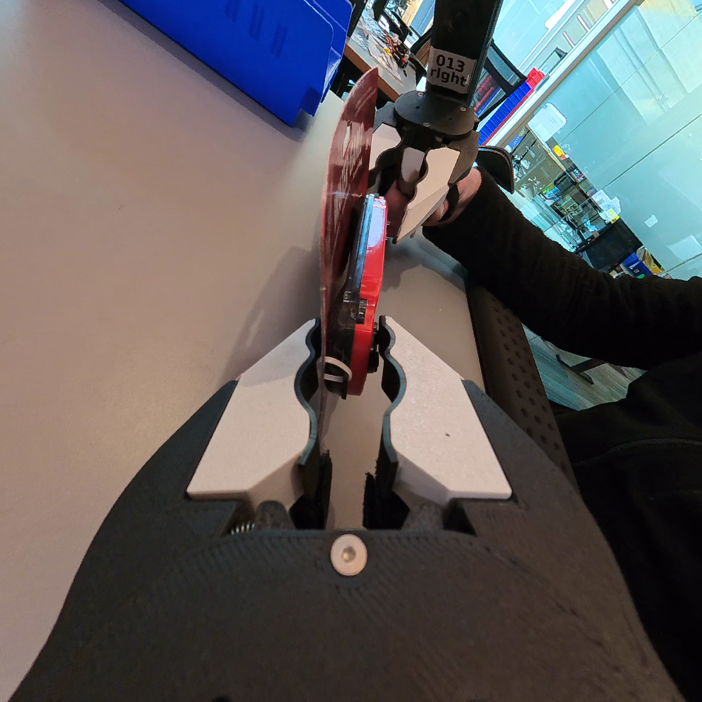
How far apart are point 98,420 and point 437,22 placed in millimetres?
335

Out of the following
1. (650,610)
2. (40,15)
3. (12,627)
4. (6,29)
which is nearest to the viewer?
(12,627)

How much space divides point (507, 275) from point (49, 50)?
0.471m

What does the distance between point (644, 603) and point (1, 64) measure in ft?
2.093

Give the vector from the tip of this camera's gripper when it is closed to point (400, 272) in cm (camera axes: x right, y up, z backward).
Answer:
(5.7, 7.5, -19.1)

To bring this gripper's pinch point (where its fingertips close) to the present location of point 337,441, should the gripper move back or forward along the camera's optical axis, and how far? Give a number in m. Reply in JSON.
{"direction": "forward", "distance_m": 0.041}

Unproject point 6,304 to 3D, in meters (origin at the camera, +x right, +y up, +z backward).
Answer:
(-0.154, 0.021, -0.132)

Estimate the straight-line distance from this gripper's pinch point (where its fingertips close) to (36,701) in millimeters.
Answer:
135

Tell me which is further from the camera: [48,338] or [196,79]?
[196,79]

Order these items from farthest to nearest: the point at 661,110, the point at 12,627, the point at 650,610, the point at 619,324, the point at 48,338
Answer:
the point at 661,110, the point at 619,324, the point at 650,610, the point at 48,338, the point at 12,627

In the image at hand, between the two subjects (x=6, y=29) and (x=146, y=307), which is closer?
(x=146, y=307)

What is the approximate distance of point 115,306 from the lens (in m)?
0.157

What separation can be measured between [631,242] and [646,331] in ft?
8.962

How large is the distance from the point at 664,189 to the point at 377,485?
4.486 metres

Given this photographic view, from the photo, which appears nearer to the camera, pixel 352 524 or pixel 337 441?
pixel 352 524

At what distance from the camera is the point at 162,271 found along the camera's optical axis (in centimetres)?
18.1

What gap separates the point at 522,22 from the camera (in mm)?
3745

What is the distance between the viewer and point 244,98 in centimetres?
33.4

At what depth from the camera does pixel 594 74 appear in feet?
10.148

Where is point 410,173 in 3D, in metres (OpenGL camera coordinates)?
(0.055, 0.166, -0.276)

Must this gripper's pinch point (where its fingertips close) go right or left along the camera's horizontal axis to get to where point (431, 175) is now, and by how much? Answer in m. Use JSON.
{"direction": "right", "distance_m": 0.065}

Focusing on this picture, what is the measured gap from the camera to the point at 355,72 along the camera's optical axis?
131.6cm

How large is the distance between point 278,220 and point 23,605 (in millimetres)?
266

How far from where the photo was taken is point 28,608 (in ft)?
0.320

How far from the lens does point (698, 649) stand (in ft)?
0.784

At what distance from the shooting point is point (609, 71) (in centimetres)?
302.7

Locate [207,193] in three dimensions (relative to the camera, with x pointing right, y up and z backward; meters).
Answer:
(-0.113, 0.125, -0.233)
